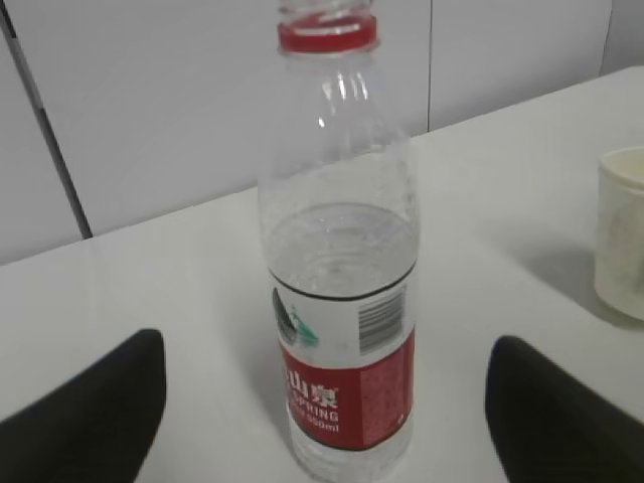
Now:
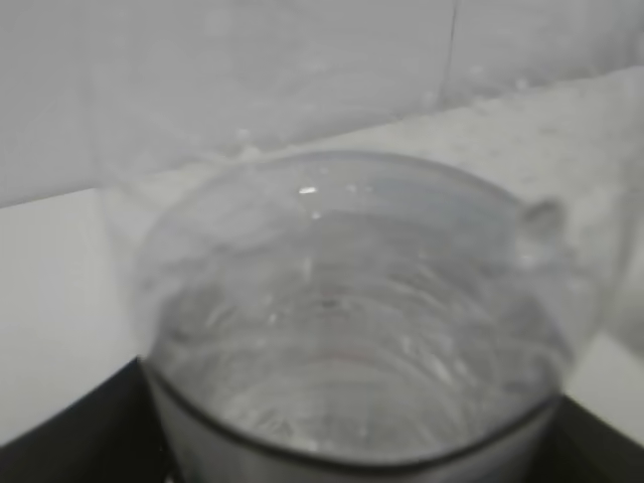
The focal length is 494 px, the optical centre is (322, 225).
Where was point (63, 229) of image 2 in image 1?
[153, 245]
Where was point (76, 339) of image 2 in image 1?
[180, 313]
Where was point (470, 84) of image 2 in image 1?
[444, 108]
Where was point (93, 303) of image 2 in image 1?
[185, 291]
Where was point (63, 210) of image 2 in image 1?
[149, 232]
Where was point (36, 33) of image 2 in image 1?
[126, 112]
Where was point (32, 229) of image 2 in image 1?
[132, 246]
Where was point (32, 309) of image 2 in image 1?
[147, 297]
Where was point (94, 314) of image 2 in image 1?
[187, 298]
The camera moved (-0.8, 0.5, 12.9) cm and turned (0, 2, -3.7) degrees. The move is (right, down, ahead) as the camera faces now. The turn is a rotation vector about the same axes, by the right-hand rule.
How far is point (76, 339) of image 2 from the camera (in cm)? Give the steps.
In image 1: (180, 313)
Lens distortion: small
Without the rotation = (180, 313) rotated by (0, -2, 3.7) degrees = (156, 304)
Parallax in x = 156 − 76 = 80 px
Pixels from centre = 156 − 322 = -166 px
Depth = (focal length × move right − pixels from centre × move ahead) ÷ parallax = (494 × (-0.8) − (-166) × 12.9) ÷ 80 = (-395.2 − (-2141.4)) ÷ 80 = 1746.2 ÷ 80 = 21.8 cm
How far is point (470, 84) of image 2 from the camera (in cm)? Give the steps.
In image 1: (444, 108)
Lens distortion: small
Without the rotation = (444, 108) rotated by (0, -2, 3.7) degrees = (433, 116)
Parallax in x = 433 − 470 = -37 px
Pixels from centre = 433 − 322 = 111 px
Depth = (focal length × move right − pixels from centre × move ahead) ÷ parallax = (494 × (-0.8) − 111 × 12.9) ÷ (-37) = (-395.2 − 1431.9) ÷ (-37) = -1827.1 ÷ (-37) = 49.4 cm
